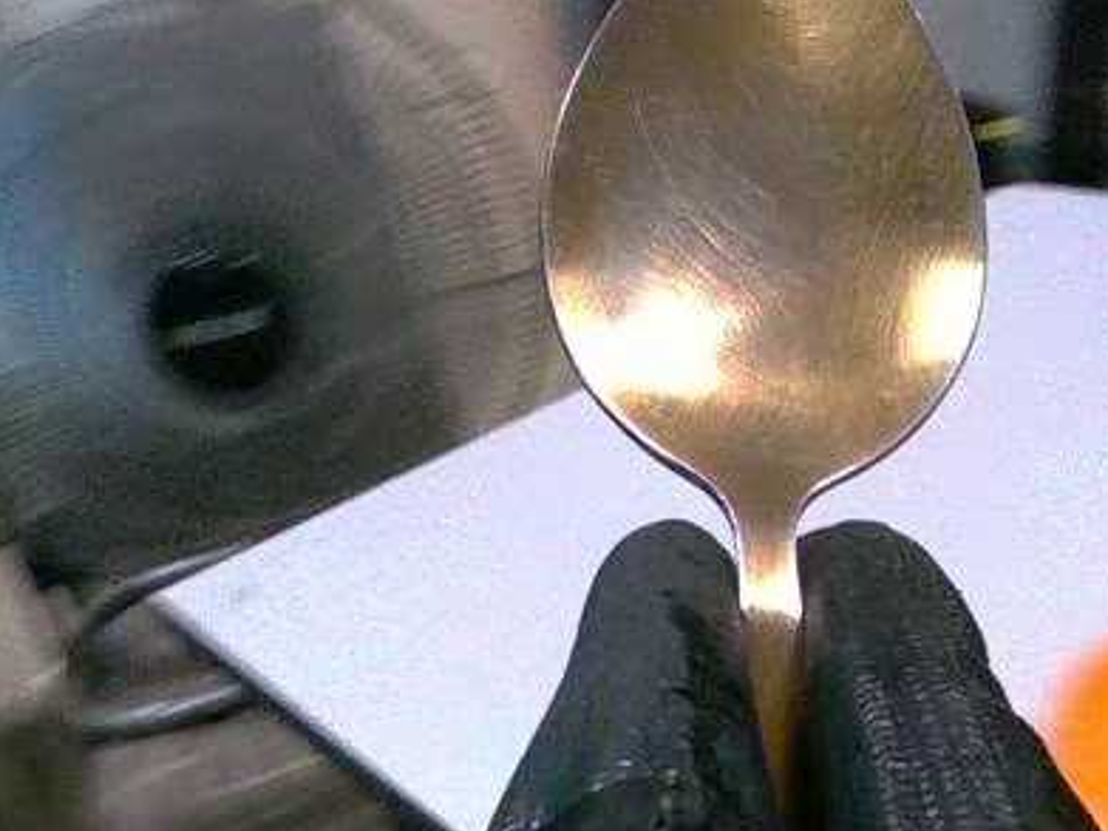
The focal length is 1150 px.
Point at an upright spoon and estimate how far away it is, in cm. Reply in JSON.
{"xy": [763, 214], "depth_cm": 11.3}
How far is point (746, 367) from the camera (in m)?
0.112
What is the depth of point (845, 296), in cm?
11.3
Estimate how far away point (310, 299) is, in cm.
76.1
